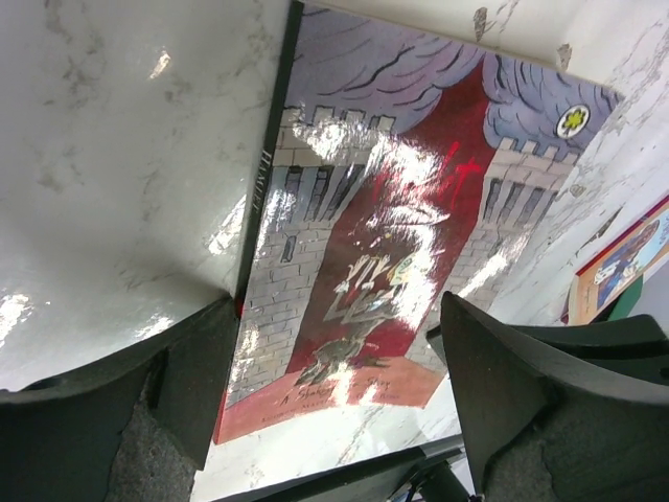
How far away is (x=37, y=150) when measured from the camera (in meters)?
0.086

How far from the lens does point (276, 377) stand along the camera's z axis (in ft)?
0.621

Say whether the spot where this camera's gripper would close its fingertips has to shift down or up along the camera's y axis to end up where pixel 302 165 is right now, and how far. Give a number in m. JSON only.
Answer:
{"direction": "up", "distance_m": 0.044}

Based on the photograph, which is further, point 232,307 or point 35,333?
point 232,307

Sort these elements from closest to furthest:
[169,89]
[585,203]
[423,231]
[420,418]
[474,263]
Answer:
1. [169,89]
2. [423,231]
3. [474,263]
4. [585,203]
5. [420,418]

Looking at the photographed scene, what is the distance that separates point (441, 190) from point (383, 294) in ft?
0.179

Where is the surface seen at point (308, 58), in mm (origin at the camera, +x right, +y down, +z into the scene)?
(-8, -49, 103)

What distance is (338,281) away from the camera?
16.6cm

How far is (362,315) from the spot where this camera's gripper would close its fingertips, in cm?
4.3

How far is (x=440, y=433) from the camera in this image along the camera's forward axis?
0.547m

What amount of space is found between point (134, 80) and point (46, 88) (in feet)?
0.054

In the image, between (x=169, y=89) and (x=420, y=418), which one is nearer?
(x=169, y=89)

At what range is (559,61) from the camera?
17.1 centimetres

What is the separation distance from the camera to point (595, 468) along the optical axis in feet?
0.201

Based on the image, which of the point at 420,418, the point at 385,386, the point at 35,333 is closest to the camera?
the point at 35,333

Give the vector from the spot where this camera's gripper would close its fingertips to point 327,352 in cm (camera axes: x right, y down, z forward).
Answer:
(-0.4, 3.0, 4.8)

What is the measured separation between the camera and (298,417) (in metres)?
0.246

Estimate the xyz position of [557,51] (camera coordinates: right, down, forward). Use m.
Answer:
(0.089, -0.083, 0.167)

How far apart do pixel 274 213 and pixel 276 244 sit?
13mm

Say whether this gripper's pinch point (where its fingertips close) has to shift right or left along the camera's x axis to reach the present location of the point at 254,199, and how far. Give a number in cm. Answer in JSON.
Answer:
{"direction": "left", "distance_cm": 2.4}

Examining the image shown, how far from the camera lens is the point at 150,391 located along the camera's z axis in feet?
0.272

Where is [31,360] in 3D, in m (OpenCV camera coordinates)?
(-0.090, 0.032, 0.119)

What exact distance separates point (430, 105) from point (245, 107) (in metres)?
0.059

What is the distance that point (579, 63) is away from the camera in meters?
0.180

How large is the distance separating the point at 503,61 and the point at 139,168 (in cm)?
11.4

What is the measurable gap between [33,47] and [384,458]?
0.510 meters

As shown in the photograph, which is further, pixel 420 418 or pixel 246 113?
pixel 420 418
